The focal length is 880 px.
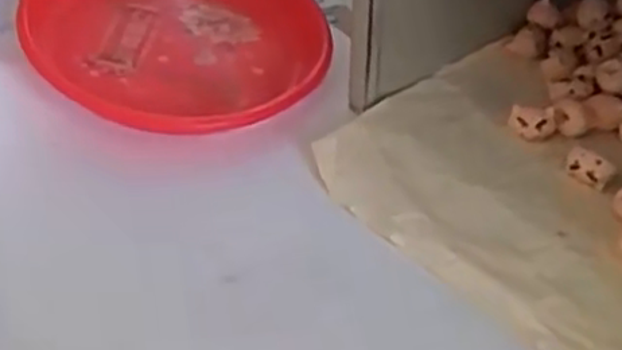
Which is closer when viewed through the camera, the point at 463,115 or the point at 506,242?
the point at 506,242

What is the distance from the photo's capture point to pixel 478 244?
1.806 feet

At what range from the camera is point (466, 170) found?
0.59 m

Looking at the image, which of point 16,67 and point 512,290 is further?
point 16,67

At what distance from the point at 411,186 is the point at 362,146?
0.05 metres

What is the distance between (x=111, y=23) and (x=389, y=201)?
0.892 feet

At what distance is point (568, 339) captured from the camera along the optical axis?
0.50 meters

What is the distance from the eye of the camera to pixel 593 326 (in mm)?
497

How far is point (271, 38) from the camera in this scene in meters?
0.71

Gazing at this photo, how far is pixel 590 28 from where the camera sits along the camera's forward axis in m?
0.68

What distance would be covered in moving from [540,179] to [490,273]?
3.28 inches

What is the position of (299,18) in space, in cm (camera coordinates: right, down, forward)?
(-1.0, -13.0, 73.2)

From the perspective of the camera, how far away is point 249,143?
2.067 ft

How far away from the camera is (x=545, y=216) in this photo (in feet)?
1.82

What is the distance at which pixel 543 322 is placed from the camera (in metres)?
0.50

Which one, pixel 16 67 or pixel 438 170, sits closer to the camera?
pixel 438 170

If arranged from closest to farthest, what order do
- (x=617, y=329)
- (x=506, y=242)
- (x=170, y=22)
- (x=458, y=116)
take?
(x=617, y=329)
(x=506, y=242)
(x=458, y=116)
(x=170, y=22)

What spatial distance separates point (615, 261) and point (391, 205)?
135mm

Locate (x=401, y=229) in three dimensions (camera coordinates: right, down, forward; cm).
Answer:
(5.7, 3.4, 56.6)

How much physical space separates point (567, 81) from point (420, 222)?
0.527 feet

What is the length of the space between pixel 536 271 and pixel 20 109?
37.3 centimetres

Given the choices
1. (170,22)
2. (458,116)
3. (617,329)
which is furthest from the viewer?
(170,22)

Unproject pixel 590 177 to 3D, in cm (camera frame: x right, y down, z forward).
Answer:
(17.1, 0.1, 56.5)
